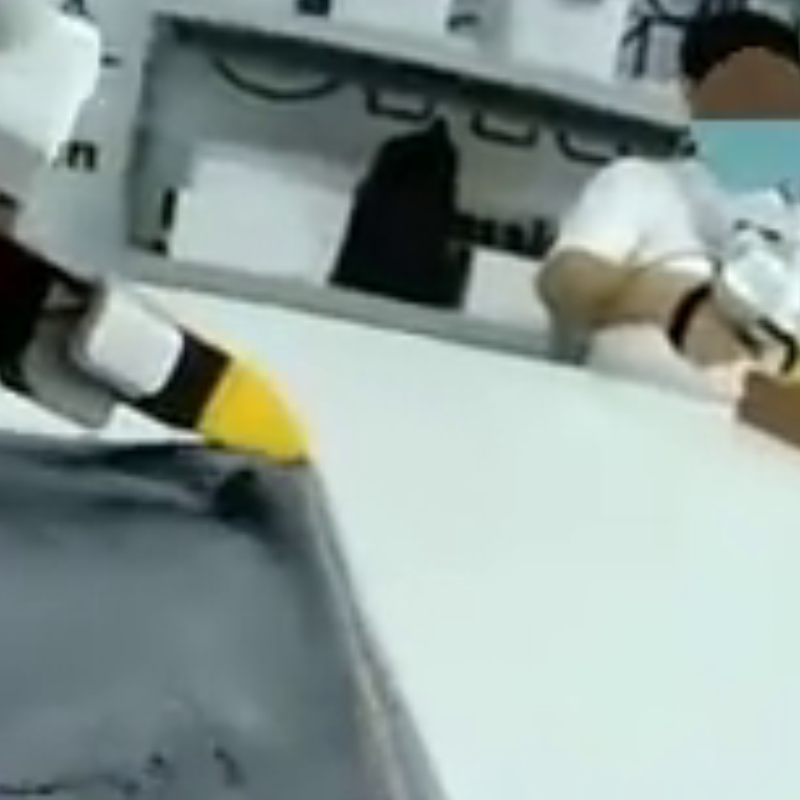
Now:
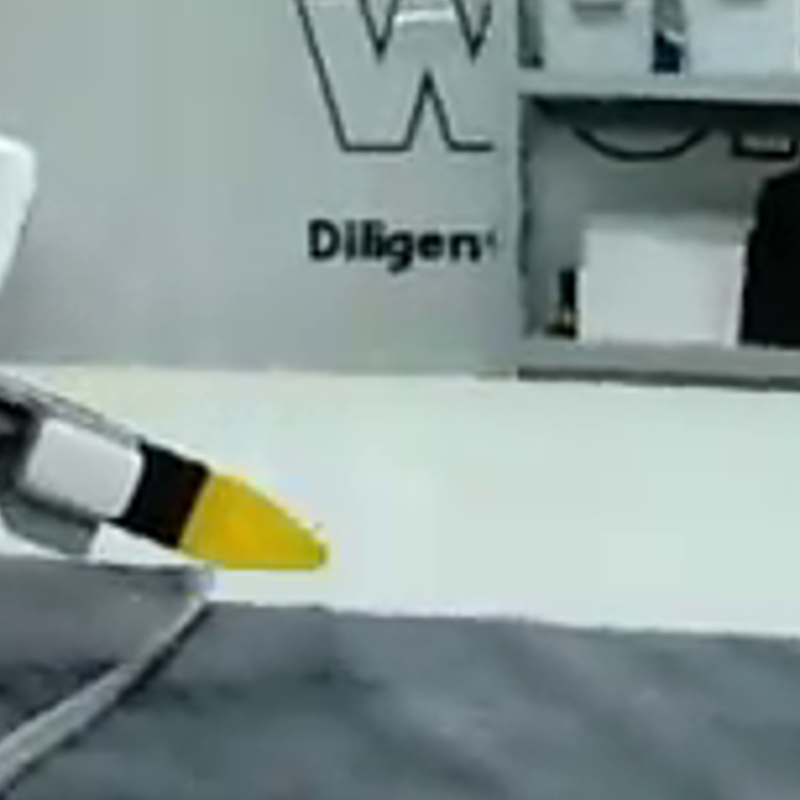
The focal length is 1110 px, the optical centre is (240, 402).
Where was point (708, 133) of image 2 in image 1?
[343, 83]
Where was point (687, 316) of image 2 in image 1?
[282, 251]
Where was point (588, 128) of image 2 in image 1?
[223, 58]
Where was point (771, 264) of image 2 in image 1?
[375, 214]
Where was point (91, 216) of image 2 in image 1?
out of view
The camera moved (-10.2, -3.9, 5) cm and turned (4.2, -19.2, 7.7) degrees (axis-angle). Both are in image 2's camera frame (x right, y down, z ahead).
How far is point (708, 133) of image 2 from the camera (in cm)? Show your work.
Match in image 1: (343, 83)
Lens distortion: too large to triangulate
Estimated depth ≈ 260.0 cm
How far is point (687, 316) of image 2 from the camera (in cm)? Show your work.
Match in image 1: (282, 251)
Lens distortion: too large to triangulate
Estimated depth ≈ 231.6 cm
